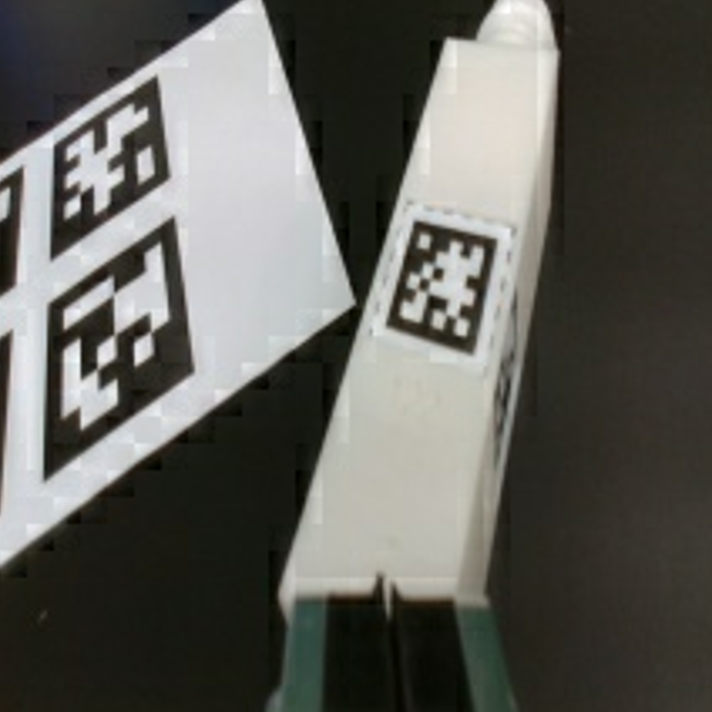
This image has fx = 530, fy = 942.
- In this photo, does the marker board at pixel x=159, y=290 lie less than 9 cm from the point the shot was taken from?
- No.
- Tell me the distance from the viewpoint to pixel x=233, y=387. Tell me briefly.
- Approximately 15.8 cm.
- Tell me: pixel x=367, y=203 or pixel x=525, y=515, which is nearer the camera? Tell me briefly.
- Pixel x=525, y=515, it seems.
